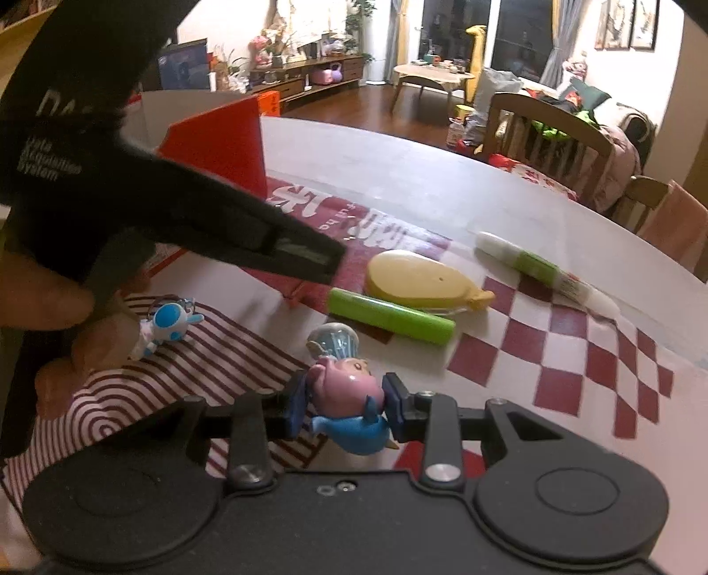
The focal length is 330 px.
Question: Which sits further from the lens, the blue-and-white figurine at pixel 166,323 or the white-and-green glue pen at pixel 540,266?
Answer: The white-and-green glue pen

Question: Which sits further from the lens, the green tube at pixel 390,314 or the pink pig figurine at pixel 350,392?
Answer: The green tube

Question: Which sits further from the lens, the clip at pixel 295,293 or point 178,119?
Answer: Point 178,119

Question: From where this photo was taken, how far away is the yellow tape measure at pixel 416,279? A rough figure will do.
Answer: Roughly 22 cm

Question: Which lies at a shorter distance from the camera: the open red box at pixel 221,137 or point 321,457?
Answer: Point 321,457

